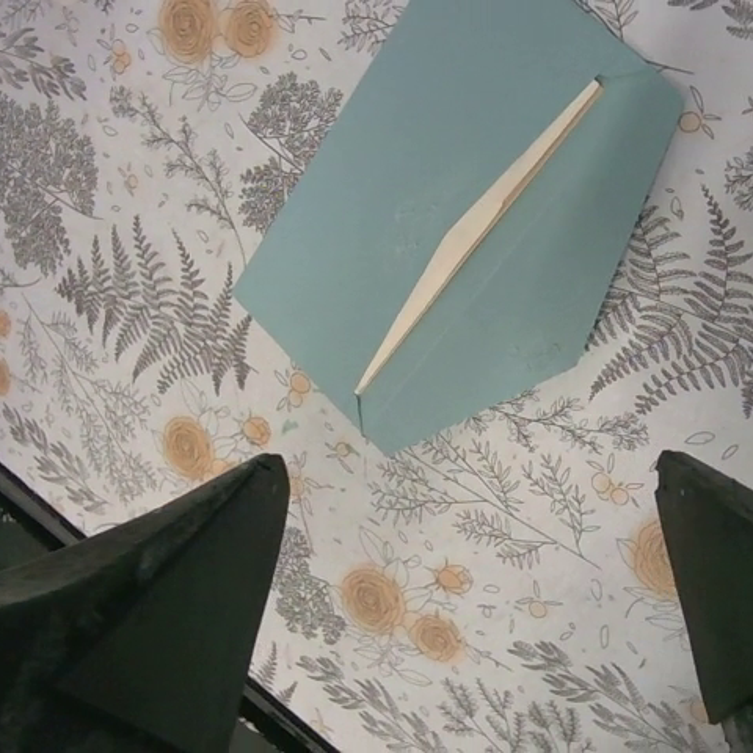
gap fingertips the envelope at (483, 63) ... 22cm
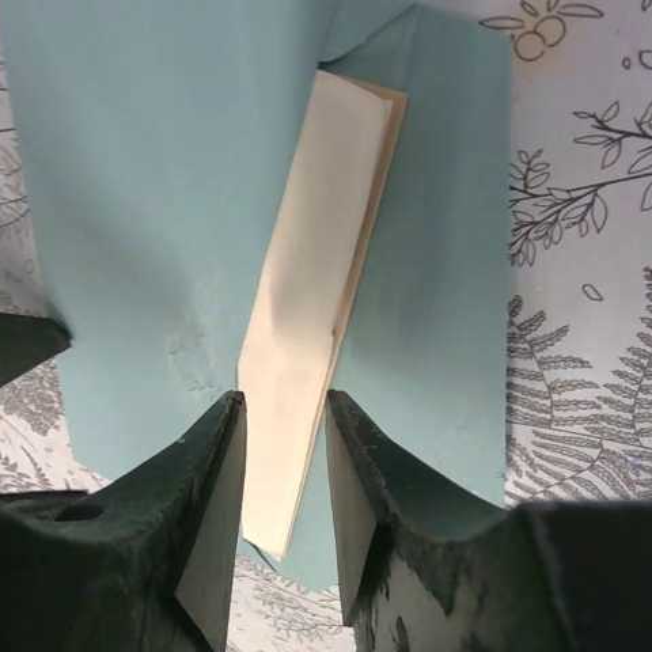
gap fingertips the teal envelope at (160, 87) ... 8cm
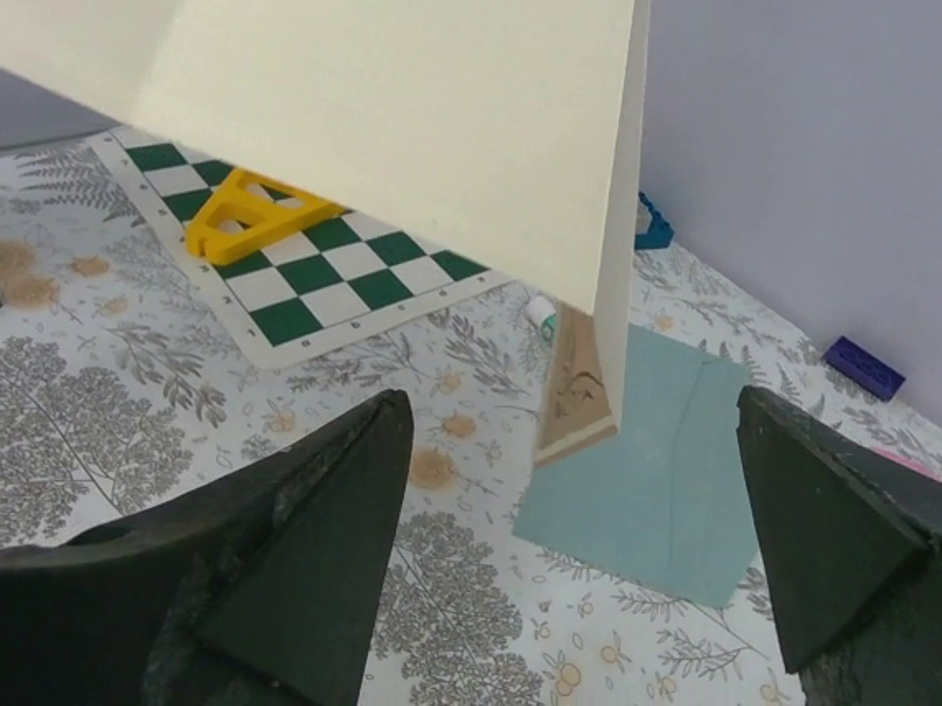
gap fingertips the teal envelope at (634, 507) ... 31cm
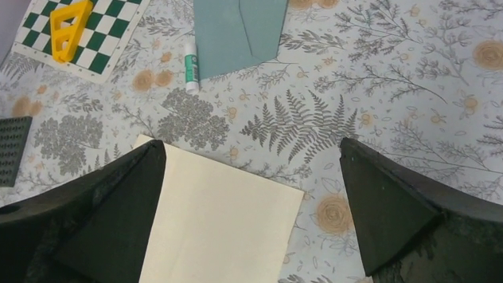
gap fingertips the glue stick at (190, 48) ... 42cm
